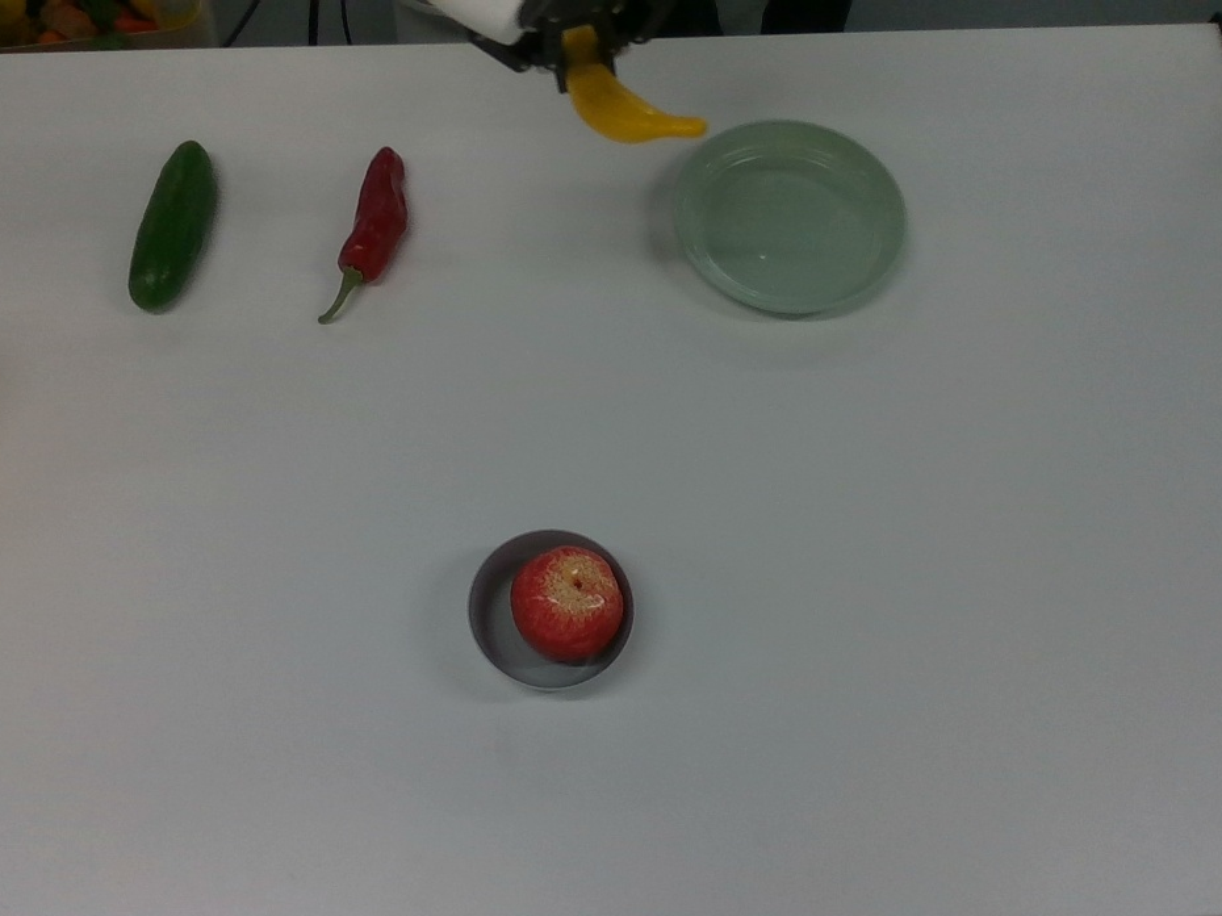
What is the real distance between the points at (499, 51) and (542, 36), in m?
0.03
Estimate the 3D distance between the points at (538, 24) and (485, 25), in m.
0.13
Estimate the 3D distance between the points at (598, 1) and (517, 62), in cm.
9.8
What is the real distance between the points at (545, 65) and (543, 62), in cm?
0.3
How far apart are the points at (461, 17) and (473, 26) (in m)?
0.008
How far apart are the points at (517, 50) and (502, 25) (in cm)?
16.5
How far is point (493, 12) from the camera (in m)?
0.59
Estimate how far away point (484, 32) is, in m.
0.61
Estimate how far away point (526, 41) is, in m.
0.76
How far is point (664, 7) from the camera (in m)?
0.72
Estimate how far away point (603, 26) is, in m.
0.72
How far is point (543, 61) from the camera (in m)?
0.76
